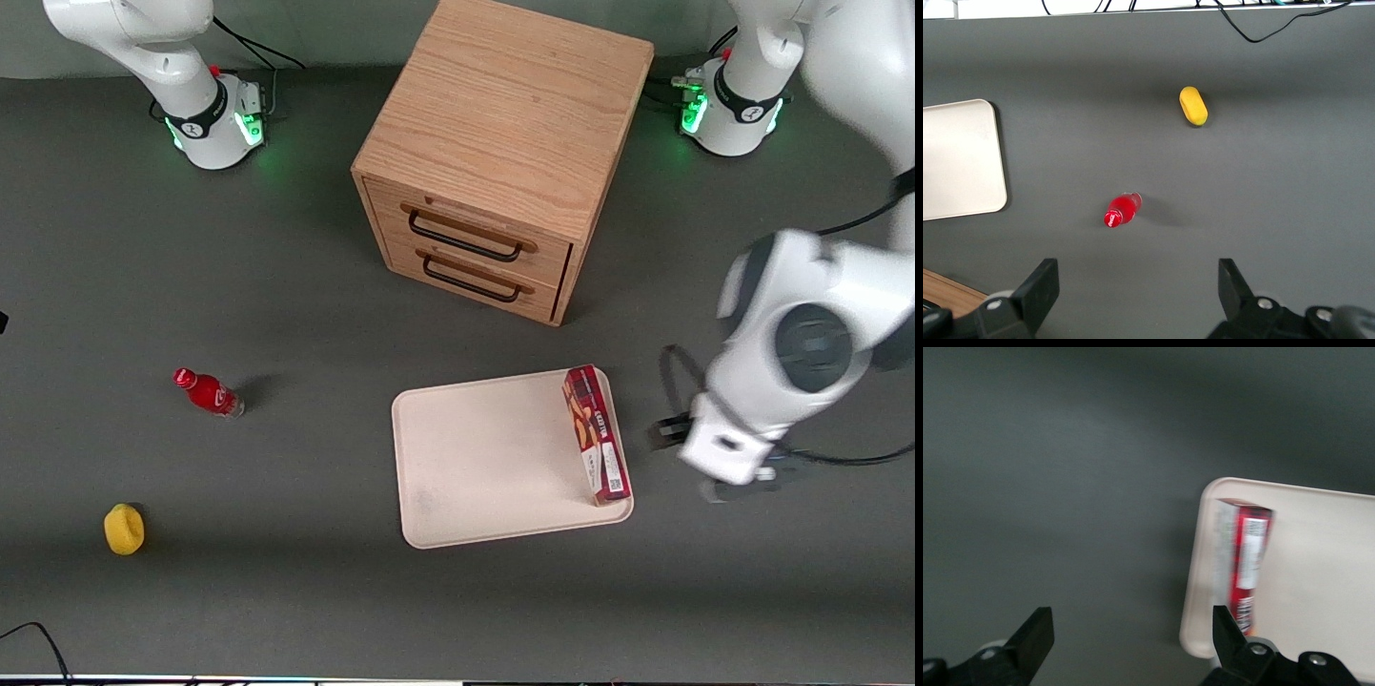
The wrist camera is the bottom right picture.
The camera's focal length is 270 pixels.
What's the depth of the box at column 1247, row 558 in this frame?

~0.290 m

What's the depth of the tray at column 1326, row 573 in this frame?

~0.387 m

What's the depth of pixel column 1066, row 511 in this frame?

~0.393 m

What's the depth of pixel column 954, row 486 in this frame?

~0.395 m

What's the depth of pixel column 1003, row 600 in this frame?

~0.416 m

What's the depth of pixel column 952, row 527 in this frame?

~0.404 m

